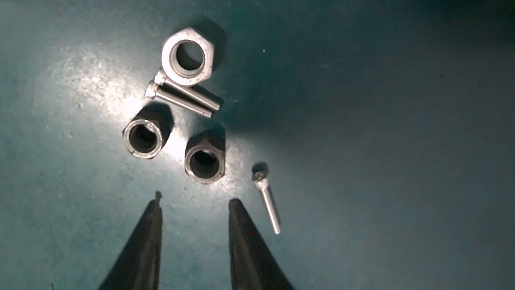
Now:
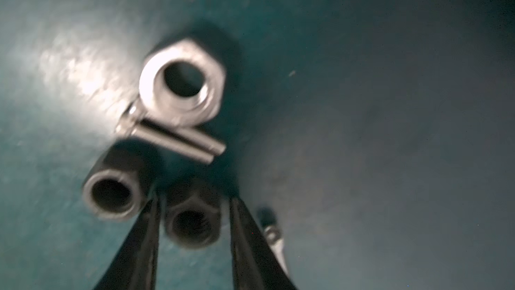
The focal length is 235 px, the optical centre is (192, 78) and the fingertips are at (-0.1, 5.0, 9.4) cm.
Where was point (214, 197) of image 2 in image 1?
[220, 143]
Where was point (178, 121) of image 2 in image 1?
[186, 82]
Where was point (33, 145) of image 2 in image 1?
[90, 108]
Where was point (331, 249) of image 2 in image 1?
[308, 184]
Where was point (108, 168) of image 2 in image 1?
[140, 118]
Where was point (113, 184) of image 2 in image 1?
[143, 131]
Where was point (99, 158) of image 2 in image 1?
[133, 115]
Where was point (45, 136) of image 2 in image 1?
[98, 102]
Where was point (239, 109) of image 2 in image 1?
[229, 78]
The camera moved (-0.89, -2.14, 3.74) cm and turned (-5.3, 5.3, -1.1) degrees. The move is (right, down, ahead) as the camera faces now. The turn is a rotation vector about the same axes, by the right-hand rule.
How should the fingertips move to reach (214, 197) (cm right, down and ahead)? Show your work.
Match in image 1: (220, 143)
Lens distortion: small
Without the rotation = (220, 143) rotated by (5.3, -5.3, 1.1) degrees = (197, 120)
Parallax in y = 120 - 197 = -77 px
Pixels from centre = 120 - 78 = 42 px
Depth = (focal length × move down - pixels from centre × move ahead) / parallax = (235 × (-2.14) - 42 × 3.74) / (-77) = (-502.9 - 157.08) / (-77) = -659.98 / (-77) = 8.6 cm
Right of the camera ≈ 0.8 cm
Down from the camera ≈ 4.0 cm
From the fingertips = (right, down, depth) - fingertips = (0.8, 4.0, 8.6) - (-0.1, 5.0, 9.4) = (0.9, -1.0, -0.8) cm
Is that point where the fingertips would close? maybe
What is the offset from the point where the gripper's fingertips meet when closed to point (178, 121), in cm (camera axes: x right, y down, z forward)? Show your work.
Match in image 1: (186, 82)
Lens distortion: small
Without the rotation = (186, 82) rotated by (5.3, -5.3, 1.1) degrees = (164, 60)
Parallax in y = 60 - 121 = -61 px
Pixels from centre = 60 - 78 = -18 px
Depth = (focal length × move down - pixels from centre × move ahead) / parallax = (235 × (-2.14) - (-18) × 3.74) / (-61) = (-502.9 - (-67.32)) / (-61) = -435.58 / (-61) = 7.1 cm
Right of the camera = (x - centre x) × depth / focal length = (178 - 192) × 7.1 / 235 = -0.4 cm
Down from the camera = (y - centre y) × depth / focal length = (121 - 78) × 7.1 / 235 = 1.3 cm
From the fingertips = (right, down, depth) - fingertips = (-0.4, 1.3, 7.1) - (-0.1, 5.0, 9.4) = (-0.3, -3.7, -2.3) cm
Is that point where the fingertips would close? no
